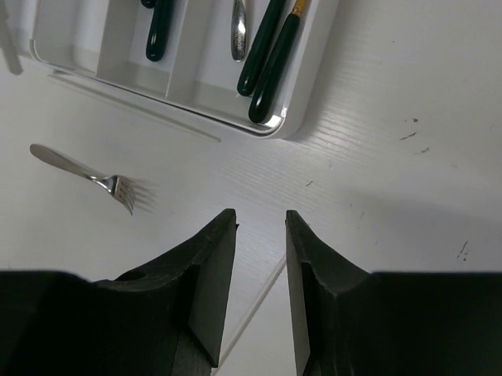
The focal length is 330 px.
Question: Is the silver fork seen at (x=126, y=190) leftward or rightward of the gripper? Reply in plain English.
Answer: Relative to my fingers, the silver fork seen at (x=126, y=190) is on my left.

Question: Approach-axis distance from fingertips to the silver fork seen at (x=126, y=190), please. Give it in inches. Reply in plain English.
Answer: In the pointing direction, the distance still to close between the jaws and the silver fork seen at (x=126, y=190) is 5 in.

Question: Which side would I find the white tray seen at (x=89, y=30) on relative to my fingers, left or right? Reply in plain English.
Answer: Horizontally, the white tray seen at (x=89, y=30) is offset from the gripper to the left.

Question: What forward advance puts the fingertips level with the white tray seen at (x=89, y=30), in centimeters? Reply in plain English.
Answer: Along where the gripper points, the separation between its tips and the white tray seen at (x=89, y=30) is 24 cm.

